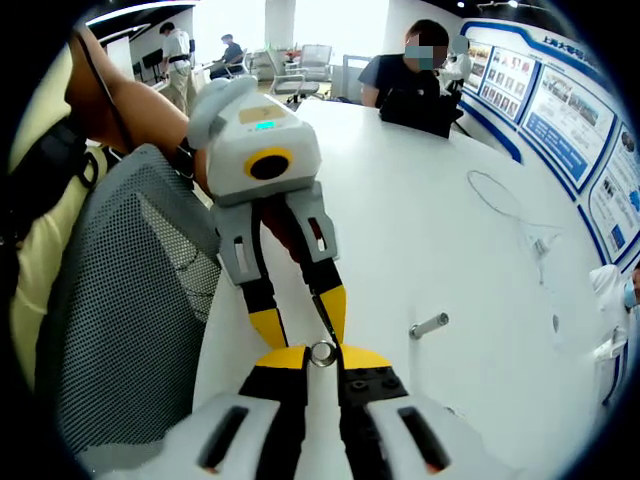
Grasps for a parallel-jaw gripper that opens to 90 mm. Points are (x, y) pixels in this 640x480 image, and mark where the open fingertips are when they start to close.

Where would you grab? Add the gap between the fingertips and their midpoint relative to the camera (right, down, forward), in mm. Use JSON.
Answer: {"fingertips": [[416, 302], [437, 351]], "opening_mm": 56, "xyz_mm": [103, 79, 179]}

